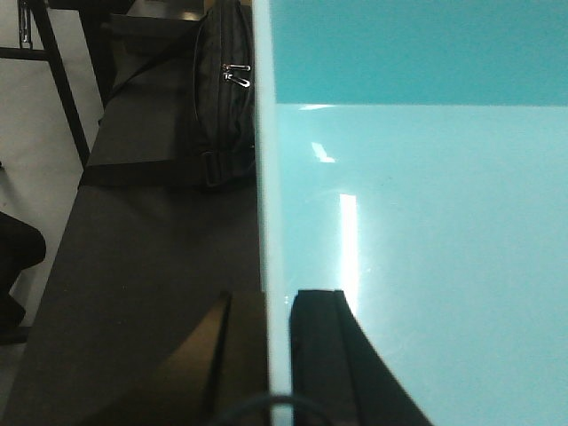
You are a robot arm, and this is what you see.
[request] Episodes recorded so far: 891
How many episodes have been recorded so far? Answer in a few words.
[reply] 891 episodes
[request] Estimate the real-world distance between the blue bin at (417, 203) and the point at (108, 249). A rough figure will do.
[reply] Measured in 3D, the distance from the blue bin at (417, 203) to the point at (108, 249) is 46 centimetres.
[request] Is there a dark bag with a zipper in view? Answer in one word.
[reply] Yes
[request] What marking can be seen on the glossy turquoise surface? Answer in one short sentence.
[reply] It has bright white streaks of reflected light.
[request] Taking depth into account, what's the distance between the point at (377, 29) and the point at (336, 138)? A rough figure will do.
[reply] The actual distance between the point at (377, 29) and the point at (336, 138) is close to 5 centimetres.
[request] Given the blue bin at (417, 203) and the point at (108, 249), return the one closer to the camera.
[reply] The nearer to the camera, of the blue bin at (417, 203) and the point at (108, 249), is the blue bin at (417, 203).
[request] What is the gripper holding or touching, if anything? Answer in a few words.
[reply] Seemingly the turquoise object's pale edge
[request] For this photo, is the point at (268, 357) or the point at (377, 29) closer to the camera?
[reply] Of the point at (268, 357) and the point at (377, 29), the camera is closer to the point at (268, 357).
